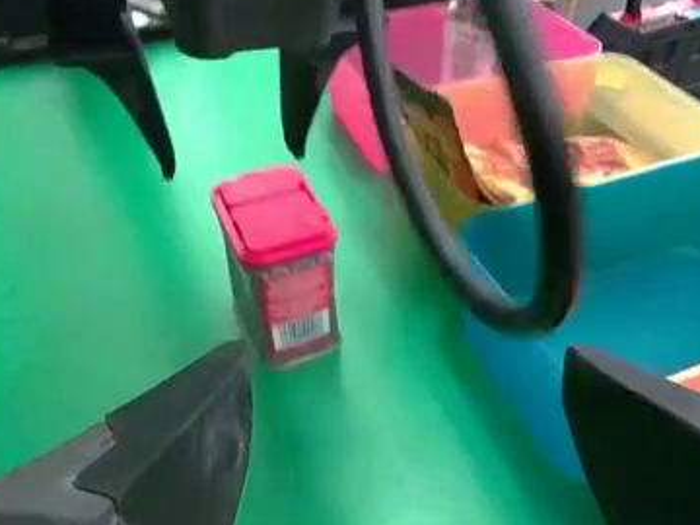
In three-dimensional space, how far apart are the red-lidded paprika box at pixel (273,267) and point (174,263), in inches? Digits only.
5.2
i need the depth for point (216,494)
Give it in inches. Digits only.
3.3
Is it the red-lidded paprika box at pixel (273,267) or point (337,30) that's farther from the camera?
red-lidded paprika box at pixel (273,267)
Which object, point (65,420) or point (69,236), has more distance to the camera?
point (69,236)
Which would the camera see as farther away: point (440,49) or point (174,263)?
point (440,49)
